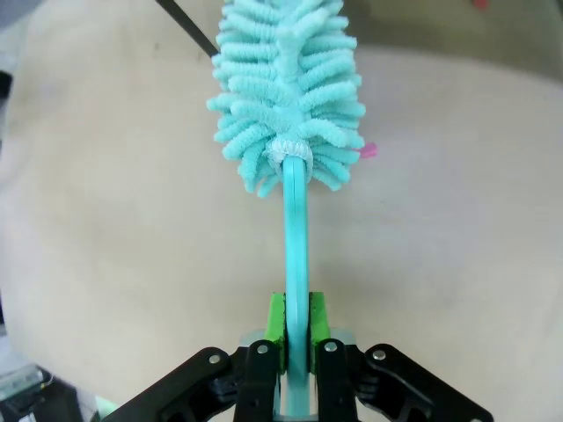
- farther one between the spot at pixel (471, 344) and the spot at pixel (274, 321): the spot at pixel (471, 344)
- the spot at pixel (440, 128) camera range: 9.6 inches
- depth to the spot at pixel (325, 51): 4.9 inches
- the spot at pixel (467, 406) camera distance: 2.7 inches
- d(the spot at pixel (325, 51), the spot at pixel (10, 265)): 20.5 inches
- estimated depth of the spot at pixel (29, 249): 13.7 inches
- the spot at pixel (10, 265) distance from lens: 14.2 inches
